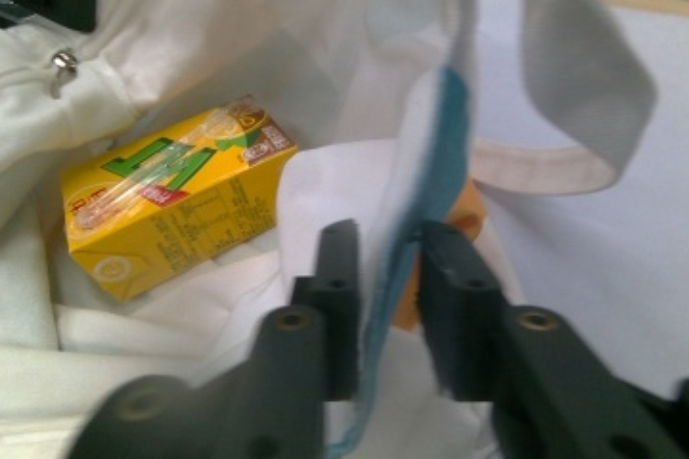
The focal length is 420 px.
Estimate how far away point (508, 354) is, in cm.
6.7
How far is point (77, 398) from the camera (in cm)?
15.0
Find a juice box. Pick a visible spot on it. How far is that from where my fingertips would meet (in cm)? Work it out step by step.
Where the fingertips would meet: pixel (384, 253), depth: about 11.2 cm
Juice box: pixel (171, 199), depth: about 17.9 cm
Forward = object depth - fingertip depth = 17.9 - 11.2 = 6.7 cm
Right of the fingertips: about -8.6 cm
Down from the fingertips: about -1.9 cm
Total distance = sqrt(forward^2 + right^2 + down^2) = sqrt(6.7^2 + (-8.6)^2 + (-1.9)^2) = 11.1 cm
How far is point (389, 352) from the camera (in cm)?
15.0
